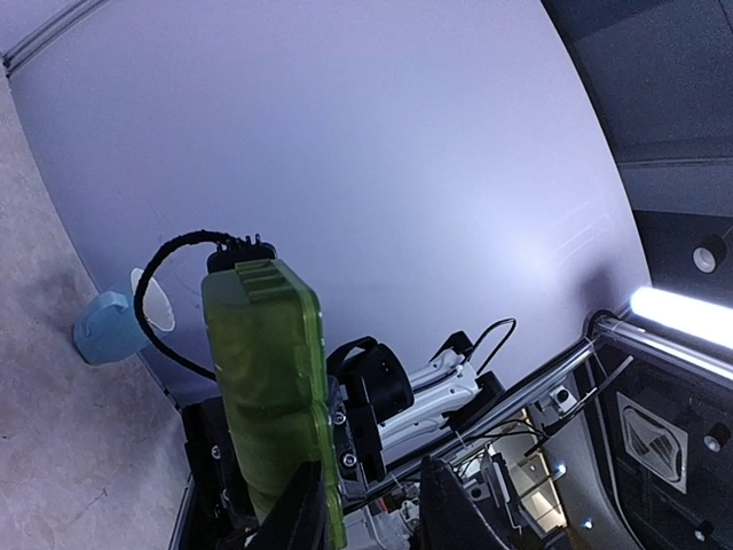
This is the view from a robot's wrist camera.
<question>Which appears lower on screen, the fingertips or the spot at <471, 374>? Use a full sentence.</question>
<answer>The fingertips are lower in the picture.</answer>
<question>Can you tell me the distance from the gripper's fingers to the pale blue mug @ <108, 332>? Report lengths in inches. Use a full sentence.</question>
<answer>The gap from the gripper tips to the pale blue mug @ <108, 332> is around 15.4 inches.</answer>
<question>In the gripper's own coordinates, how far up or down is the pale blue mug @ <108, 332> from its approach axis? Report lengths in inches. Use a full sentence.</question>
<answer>The TCP, moving up or down in the tool frame to center on the pale blue mug @ <108, 332>, needs to go 5.1 inches down.</answer>
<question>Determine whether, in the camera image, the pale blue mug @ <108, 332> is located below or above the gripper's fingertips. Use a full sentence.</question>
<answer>In the camera image, the pale blue mug @ <108, 332> is above the gripper's fingertips.</answer>
